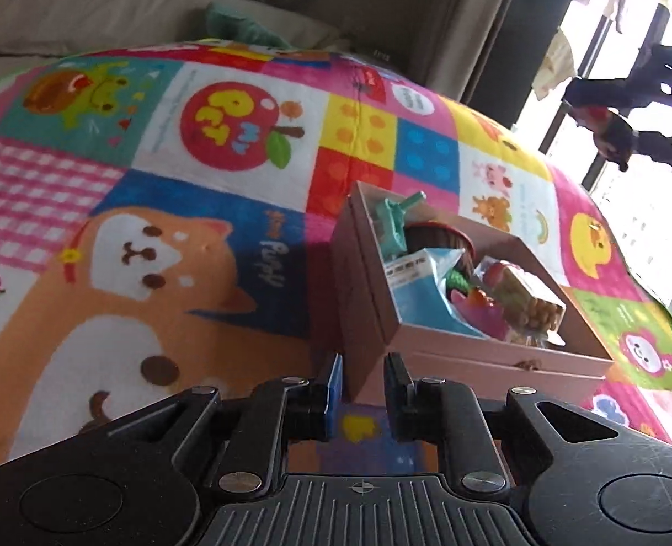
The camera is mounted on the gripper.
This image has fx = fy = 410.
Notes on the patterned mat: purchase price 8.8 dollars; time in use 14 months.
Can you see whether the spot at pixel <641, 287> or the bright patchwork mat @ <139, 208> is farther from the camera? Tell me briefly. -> Probably the spot at pixel <641, 287>.
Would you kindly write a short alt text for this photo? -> An open box of small items sits on a bright cartoon-patterned surface in front of a black gripper.
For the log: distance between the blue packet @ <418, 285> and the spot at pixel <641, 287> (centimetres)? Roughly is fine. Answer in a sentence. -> That's roughly 61 centimeters.
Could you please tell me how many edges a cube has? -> Twelve edges.
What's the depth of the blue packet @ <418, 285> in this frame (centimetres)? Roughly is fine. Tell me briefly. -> Looks like 27 centimeters.
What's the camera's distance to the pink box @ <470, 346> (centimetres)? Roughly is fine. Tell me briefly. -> About 23 centimeters.
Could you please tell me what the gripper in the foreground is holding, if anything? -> Nothing; its jaws are empty.
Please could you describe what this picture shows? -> A black two-jawed gripper faces an open pink box filled with assorted small items, resting on a colourful patchwork surface with cartoon animals and fruit, with a bright window behind.
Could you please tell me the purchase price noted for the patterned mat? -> The noted purchase price of the patterned mat is 8.8 dollars.
